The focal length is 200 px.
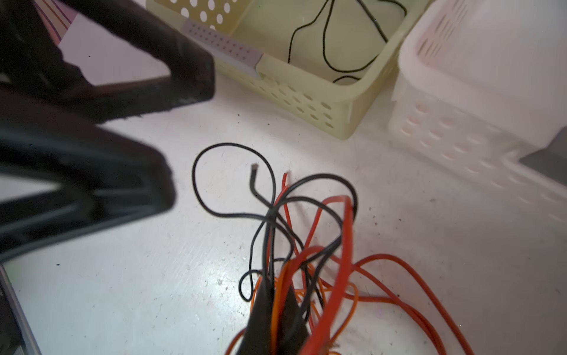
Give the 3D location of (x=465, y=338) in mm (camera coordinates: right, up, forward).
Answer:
(124, -96, 126)

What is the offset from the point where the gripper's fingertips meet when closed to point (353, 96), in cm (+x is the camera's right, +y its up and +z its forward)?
(4.2, 8.8, 0.5)

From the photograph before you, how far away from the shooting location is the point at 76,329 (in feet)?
0.749

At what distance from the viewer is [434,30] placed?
0.342 ft

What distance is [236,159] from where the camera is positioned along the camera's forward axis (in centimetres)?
21.0

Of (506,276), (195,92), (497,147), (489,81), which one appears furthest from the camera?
(489,81)

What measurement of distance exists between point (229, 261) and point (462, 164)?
0.193m

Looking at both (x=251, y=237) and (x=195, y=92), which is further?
(x=251, y=237)

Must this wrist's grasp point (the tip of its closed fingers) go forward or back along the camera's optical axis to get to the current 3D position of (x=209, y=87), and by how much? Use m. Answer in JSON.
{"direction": "back", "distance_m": 0.022}

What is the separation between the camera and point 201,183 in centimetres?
21.7

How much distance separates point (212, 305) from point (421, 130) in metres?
0.214

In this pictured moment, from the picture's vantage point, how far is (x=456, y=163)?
131 mm

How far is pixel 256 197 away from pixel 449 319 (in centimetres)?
16.2

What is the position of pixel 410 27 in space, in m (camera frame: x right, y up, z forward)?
(0.068, 0.068, 0.097)

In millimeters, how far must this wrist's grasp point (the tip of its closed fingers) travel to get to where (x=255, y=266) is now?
89

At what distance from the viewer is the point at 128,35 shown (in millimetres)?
61

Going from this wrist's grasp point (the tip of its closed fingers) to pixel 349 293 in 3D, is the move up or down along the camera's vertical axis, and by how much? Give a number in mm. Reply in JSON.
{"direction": "down", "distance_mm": 33}

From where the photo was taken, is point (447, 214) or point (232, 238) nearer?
point (447, 214)

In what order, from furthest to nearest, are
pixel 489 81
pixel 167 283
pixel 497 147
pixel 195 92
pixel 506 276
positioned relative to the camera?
1. pixel 167 283
2. pixel 489 81
3. pixel 506 276
4. pixel 497 147
5. pixel 195 92

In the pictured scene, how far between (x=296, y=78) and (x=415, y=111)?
0.074 meters

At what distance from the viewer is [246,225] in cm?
19.0

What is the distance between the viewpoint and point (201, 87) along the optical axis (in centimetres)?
7.2

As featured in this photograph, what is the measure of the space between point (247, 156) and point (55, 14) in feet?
1.859

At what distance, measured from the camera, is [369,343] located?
141mm

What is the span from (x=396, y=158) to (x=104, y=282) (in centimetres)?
33.0

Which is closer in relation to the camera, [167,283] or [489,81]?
[489,81]

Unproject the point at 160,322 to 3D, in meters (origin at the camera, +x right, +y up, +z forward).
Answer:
(-0.110, -0.135, 0.197)
